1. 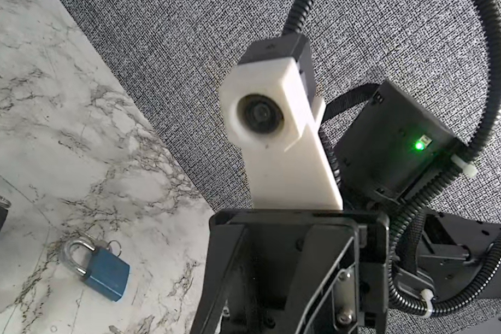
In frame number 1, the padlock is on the left.
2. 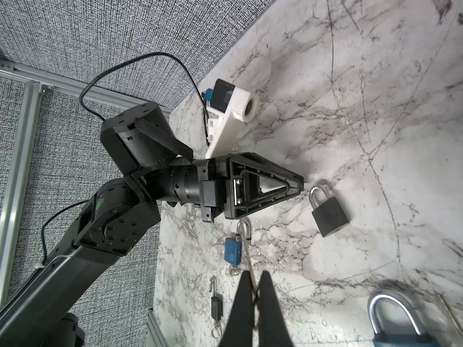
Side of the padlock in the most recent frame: right.
